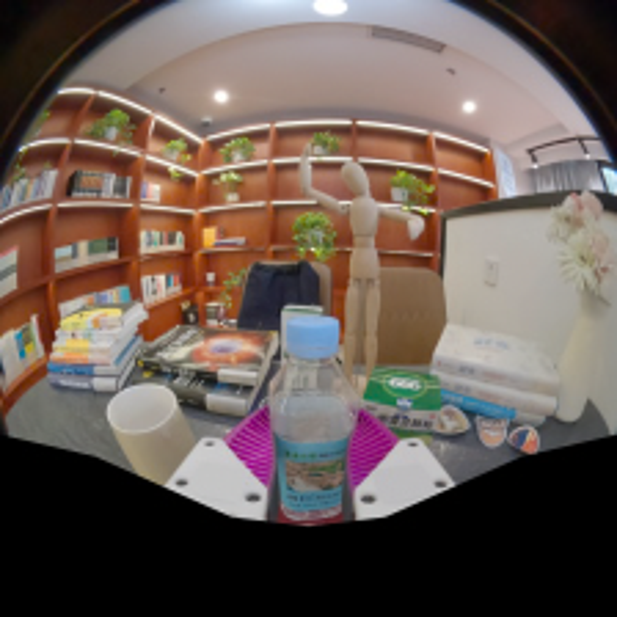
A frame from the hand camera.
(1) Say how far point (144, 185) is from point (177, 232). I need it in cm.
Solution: 67 cm
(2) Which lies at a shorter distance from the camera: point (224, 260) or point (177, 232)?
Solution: point (177, 232)
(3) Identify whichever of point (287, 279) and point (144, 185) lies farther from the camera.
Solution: point (144, 185)
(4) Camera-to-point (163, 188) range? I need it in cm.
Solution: 180 cm
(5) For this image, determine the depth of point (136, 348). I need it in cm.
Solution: 40 cm
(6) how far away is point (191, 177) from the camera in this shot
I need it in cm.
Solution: 209 cm
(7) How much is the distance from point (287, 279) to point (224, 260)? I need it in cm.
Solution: 175 cm
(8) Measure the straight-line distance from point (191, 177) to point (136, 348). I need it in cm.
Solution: 243 cm
